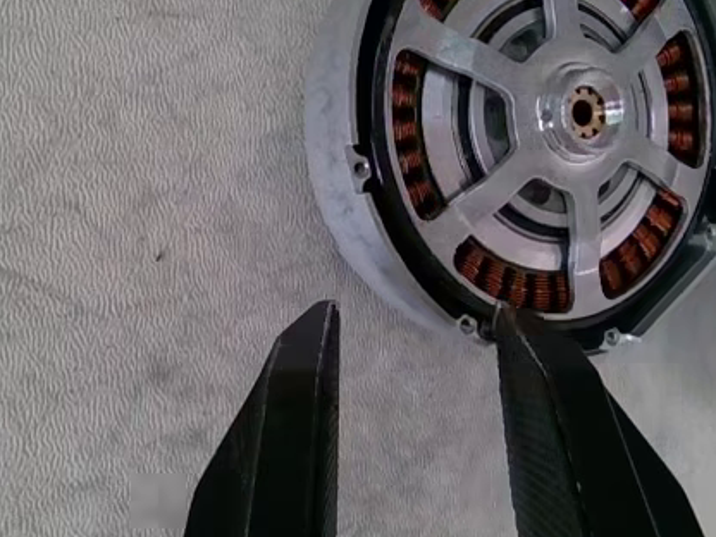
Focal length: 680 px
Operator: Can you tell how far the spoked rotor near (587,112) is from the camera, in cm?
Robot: 14.1 centimeters
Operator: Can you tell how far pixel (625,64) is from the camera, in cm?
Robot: 14.6 centimeters
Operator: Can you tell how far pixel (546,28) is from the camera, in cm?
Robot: 14.1 centimeters
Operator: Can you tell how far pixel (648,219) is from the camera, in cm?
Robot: 15.5 centimeters
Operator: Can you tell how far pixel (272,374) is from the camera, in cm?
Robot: 8.0 centimeters
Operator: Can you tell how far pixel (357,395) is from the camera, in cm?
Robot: 14.9 centimeters
